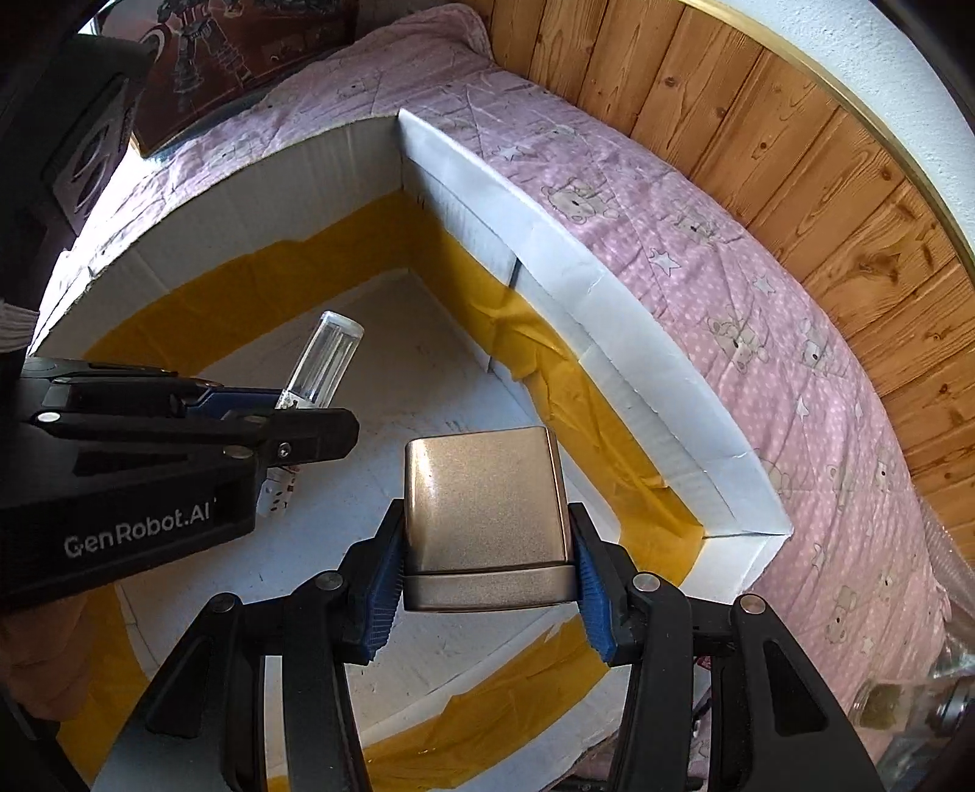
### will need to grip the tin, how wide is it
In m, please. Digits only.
0.045

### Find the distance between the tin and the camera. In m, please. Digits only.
0.099

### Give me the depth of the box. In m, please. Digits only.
0.108

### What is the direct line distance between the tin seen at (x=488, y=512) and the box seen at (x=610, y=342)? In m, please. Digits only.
0.061

